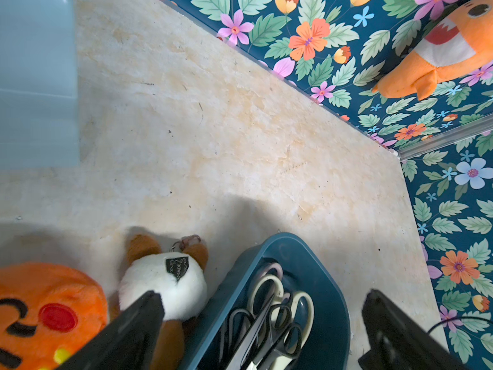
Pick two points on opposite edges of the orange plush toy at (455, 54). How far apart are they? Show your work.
Physical size ≈ 9.1 cm
Opposite edges: (434, 27), (469, 72)
Apparent size = √((469 − 434)² + (72 − 27)²) = 57 px
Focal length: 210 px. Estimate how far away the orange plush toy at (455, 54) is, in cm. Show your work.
Depth = focal length × physical size / apparent size = 210 × 9.1 / 57 = 33.5 cm
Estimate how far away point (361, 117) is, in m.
0.63
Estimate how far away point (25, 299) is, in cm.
12.0
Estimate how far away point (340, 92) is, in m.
0.54
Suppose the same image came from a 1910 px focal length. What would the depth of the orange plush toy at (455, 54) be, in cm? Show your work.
Depth = focal length × physical size / apparent size = 1910 × 9.1 / 57 = 304.9 cm
